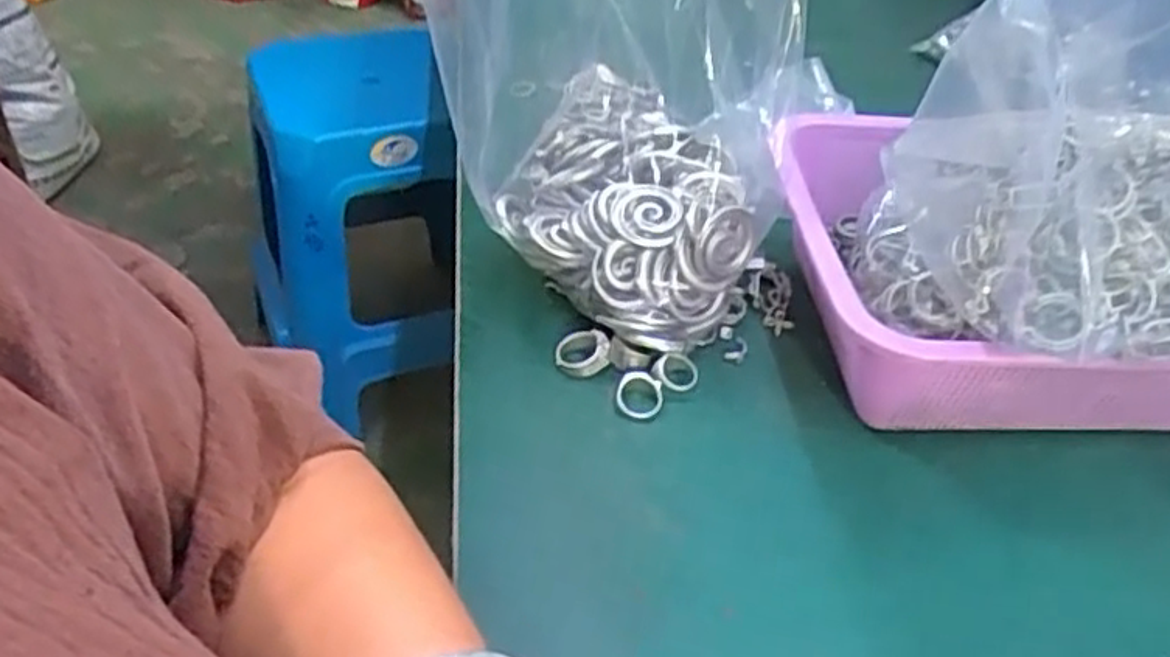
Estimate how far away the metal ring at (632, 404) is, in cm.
47.9
